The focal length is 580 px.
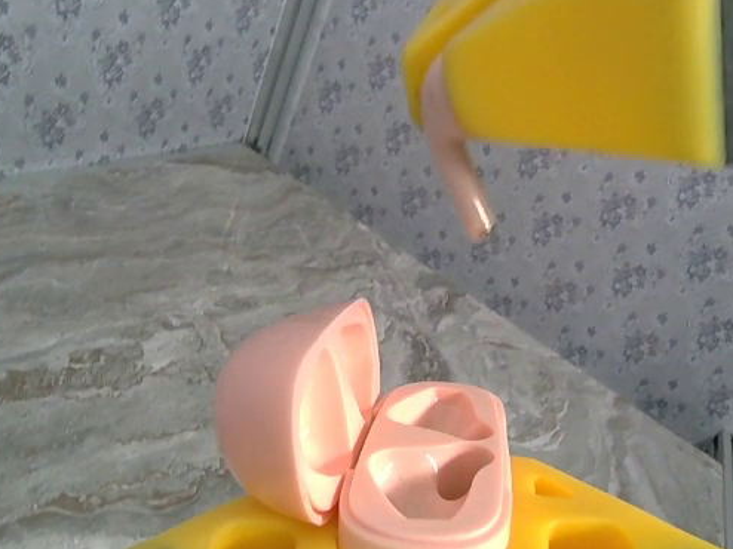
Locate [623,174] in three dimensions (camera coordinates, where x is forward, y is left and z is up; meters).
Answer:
(0.649, -0.297, 0.116)

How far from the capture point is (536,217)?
2.345 ft

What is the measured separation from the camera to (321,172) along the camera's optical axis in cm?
85.8

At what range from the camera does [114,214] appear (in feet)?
1.877

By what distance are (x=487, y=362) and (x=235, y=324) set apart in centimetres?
26.1

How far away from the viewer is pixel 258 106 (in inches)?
33.00

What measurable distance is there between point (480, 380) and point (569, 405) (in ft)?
0.348

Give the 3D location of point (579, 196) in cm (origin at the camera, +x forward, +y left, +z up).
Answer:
(68.1, -25.6, 9.4)

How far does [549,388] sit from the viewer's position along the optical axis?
1.986ft

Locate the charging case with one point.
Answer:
(422,518)

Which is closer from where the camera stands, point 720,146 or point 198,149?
point 720,146

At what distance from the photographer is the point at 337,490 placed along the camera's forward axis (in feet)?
0.231

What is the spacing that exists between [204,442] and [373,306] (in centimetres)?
25.2

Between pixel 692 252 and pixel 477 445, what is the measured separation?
663mm

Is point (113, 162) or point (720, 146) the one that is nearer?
point (720, 146)

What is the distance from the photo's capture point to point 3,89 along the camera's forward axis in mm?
537

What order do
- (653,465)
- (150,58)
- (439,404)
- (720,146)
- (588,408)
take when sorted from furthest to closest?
1. (150,58)
2. (588,408)
3. (653,465)
4. (439,404)
5. (720,146)

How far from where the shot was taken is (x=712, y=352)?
0.654m
